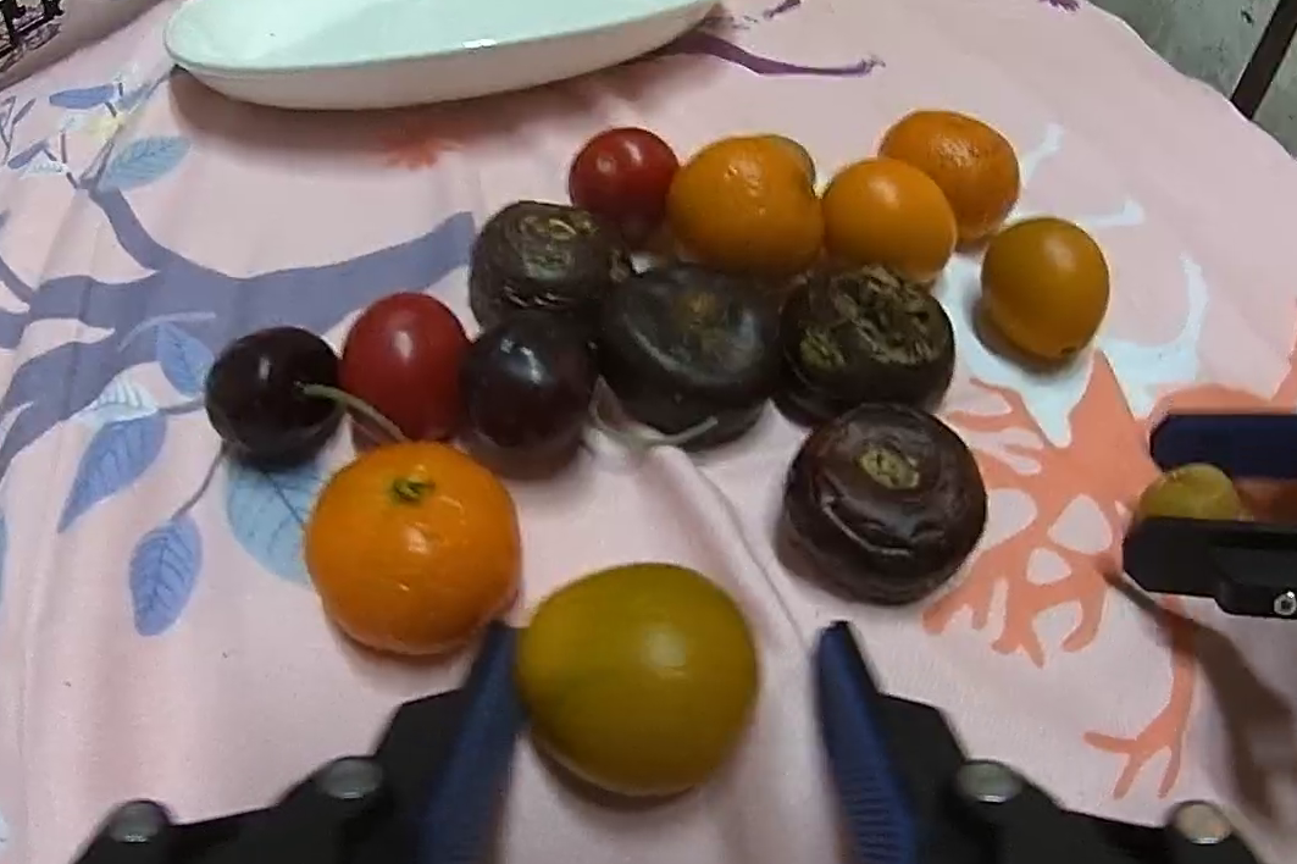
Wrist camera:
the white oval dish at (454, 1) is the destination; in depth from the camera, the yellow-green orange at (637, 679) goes farther
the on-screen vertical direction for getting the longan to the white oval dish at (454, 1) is up
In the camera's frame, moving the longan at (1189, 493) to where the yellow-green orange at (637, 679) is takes 12 centimeters left, 2 centimeters down and 4 centimeters back.
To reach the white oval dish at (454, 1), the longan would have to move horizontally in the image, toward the left.
